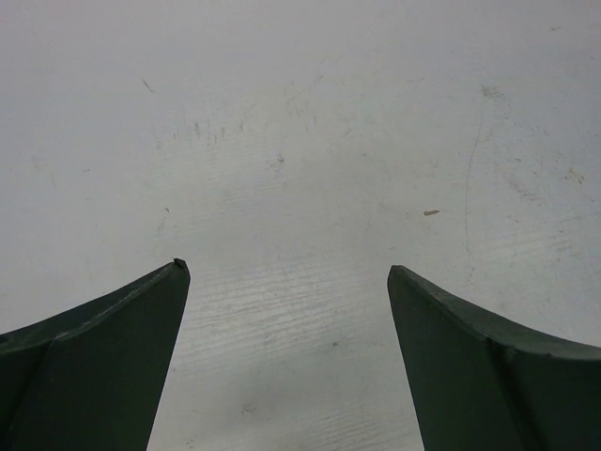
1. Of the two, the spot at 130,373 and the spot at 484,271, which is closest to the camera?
Of the spot at 130,373 and the spot at 484,271, the lower depth value goes to the spot at 130,373.
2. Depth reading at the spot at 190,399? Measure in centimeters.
The range from the camera to the spot at 190,399 is 24.0 cm.
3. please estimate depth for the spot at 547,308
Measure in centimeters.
The range from the camera to the spot at 547,308 is 26.3 cm.
